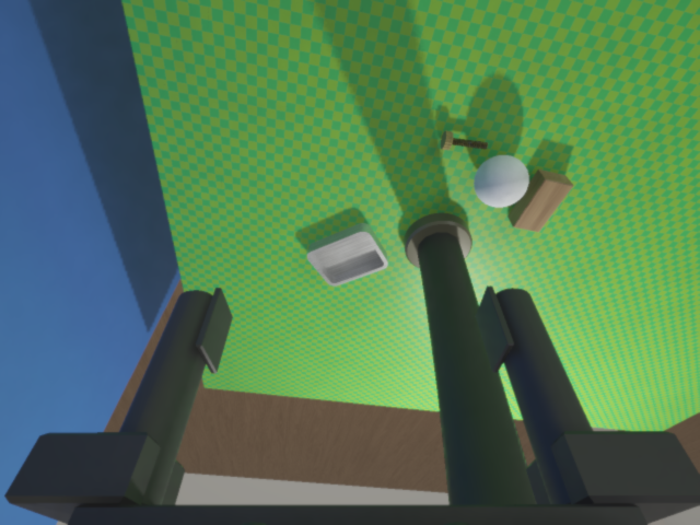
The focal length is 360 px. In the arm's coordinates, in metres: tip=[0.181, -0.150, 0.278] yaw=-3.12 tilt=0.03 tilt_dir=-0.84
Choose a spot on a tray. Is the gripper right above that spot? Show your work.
Tray: pixel (348, 255)
Where the gripper would land: (358, 52)
Error right in the image ≈ -0.014 m
Error up in the image ≈ -0.259 m
Image right, in the arm's axes = (cos(yaw), sin(yaw)) = (cos(-3.12), sin(-3.12)) = (-1.000, -0.022)
Image up, in the arm's axes = (-sin(yaw), cos(yaw)) = (0.022, -1.000)
Move = error right · image right + error up · image up = -0.014 · (-1.000, -0.022) + (-0.259) · (0.022, -1.000) = (0.008, 0.259) m
Goal = tip + move = (0.181, -0.150) + (0.008, 0.259) = (0.189, 0.109) m
Length of the move = √(0.008² + 0.259²) = 0.259 m
Lined up (within 0.02 m)? 0.259 ≥ 0.02, so no
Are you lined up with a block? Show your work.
Block: pixel (539, 200)
Where the gripper would land: (358, 52)
Error right in the image ≈ 0.214 m
Error up in the image ≈ -0.152 m
Image right, in the arm's axes = (cos(yaw), sin(yaw)) = (cos(-3.12), sin(-3.12)) = (-1.000, -0.022)
Image up, in the arm's axes = (-sin(yaw), cos(yaw)) = (0.022, -1.000)
Move = error right · image right + error up · image up = 0.214 · (-1.000, -0.022) + (-0.152) · (0.022, -1.000) = (-0.217, 0.147) m
Goal = tip + move = (0.181, -0.150) + (-0.217, 0.147) = (-0.036, -0.003) m
Length of the move = √((-0.217)² + 0.147²) = 0.262 m
Lined up (within 0.02 m)? 0.262 ≥ 0.02, so no
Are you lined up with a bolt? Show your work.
Bolt: pixel (463, 142)
Where the gripper would land: (358, 52)
Error right in the image ≈ 0.113 m
Error up in the image ≈ -0.084 m
Image right, in the arm's axes = (cos(yaw), sin(yaw)) = (cos(-3.12), sin(-3.12)) = (-1.000, -0.022)
Image up, in the arm's axes = (-sin(yaw), cos(yaw)) = (0.022, -1.000)
Move = error right · image right + error up · image up = 0.113 · (-1.000, -0.022) + (-0.084) · (0.022, -1.000) = (-0.115, 0.082) m
Goal = tip + move = (0.181, -0.150) + (-0.115, 0.082) = (0.066, -0.068) m
Length of the move = √((-0.115)² + 0.082²) = 0.141 m
Lined up (within 0.02 m)? 0.141 ≥ 0.02, so no
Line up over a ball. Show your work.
Ball: pixel (501, 181)
Where the gripper would land: (358, 52)
Error right in the image ≈ 0.150 m
Error up in the image ≈ -0.109 m
Image right, in the arm's axes = (cos(yaw), sin(yaw)) = (cos(-3.12), sin(-3.12)) = (-1.000, -0.022)
Image up, in the arm's axes = (-sin(yaw), cos(yaw)) = (0.022, -1.000)
Move = error right · image right + error up · image up = 0.150 · (-1.000, -0.022) + (-0.109) · (0.022, -1.000) = (-0.152, 0.106) m
Goal = tip + move = (0.181, -0.150) + (-0.152, 0.106) = (0.029, -0.044) m
Length of the move = √((-0.152)² + 0.106²) = 0.185 m
Lined up to begin with (within 0.02 m)? 0.185 ≥ 0.02, so no
